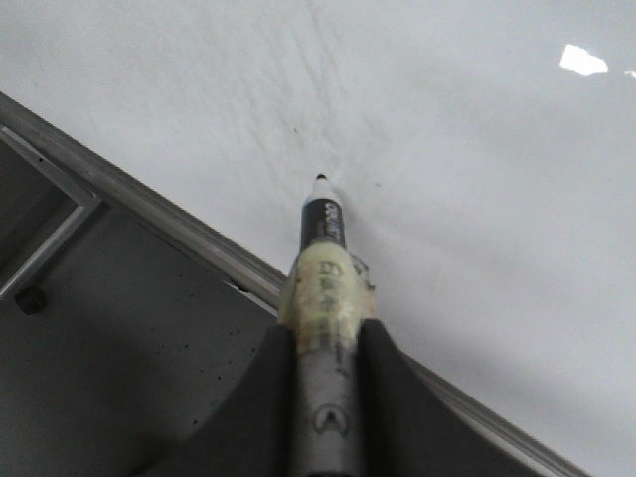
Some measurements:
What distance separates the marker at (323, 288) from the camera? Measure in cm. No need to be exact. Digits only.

12

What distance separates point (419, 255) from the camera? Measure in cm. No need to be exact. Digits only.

20

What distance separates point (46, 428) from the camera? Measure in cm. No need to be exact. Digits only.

110

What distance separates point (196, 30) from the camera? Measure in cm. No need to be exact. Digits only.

22

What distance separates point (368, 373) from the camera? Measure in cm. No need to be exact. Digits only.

9

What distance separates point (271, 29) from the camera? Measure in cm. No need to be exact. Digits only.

20

